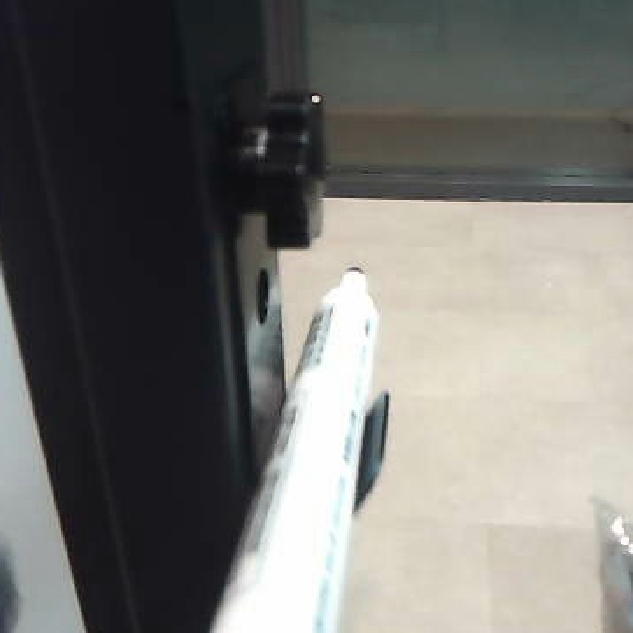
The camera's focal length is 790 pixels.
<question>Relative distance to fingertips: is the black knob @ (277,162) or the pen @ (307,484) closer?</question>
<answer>The pen</answer>
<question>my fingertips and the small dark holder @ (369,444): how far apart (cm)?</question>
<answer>4.2 cm</answer>
